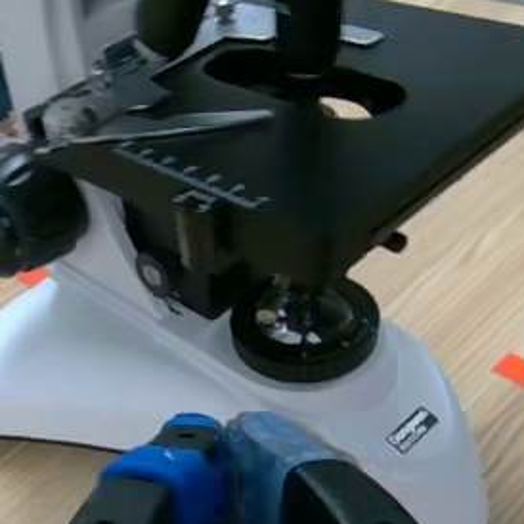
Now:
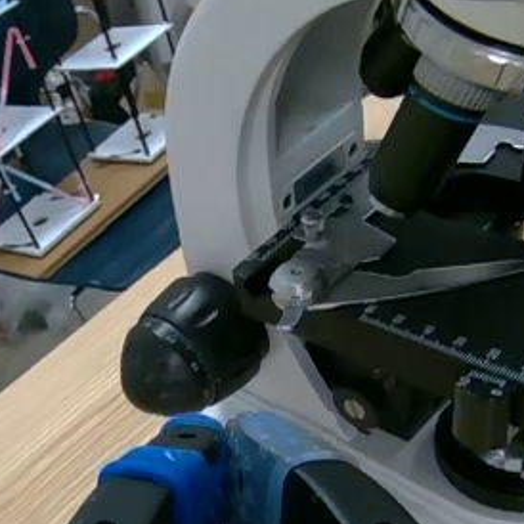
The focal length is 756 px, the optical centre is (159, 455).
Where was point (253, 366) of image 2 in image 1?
[70, 233]
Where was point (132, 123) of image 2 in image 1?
hidden
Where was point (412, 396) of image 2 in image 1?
[207, 270]
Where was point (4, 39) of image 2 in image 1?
out of view
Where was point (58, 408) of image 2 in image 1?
out of view
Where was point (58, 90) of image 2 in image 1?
hidden
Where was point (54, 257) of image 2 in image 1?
out of view
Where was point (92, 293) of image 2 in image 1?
hidden
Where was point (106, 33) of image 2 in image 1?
out of view
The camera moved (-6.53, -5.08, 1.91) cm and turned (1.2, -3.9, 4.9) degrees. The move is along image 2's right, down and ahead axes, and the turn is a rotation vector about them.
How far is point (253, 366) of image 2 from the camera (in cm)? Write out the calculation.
In image 1: (70, 233)
Lens distortion: small
With the camera's turn undone = (70, 233) rotated by (-1.2, 3.9, -4.9) degrees = (104, 258)
Parallax in x = 104 - 253 = -149 px
Pixels from centre = 104 - 159 = -55 px
Depth = (focal length * move right - pixels from centre * move ahead) / parallax = (756 * (-6.53) - (-55) * 1.91) / (-149) = (-4936.68 - (-105.05)) / (-149) = -4831.63 / (-149) = 32.4 cm
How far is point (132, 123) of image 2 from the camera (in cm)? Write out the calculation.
In image 1: hidden, so can't triangulate
Depth by eye ~ 139.2 cm
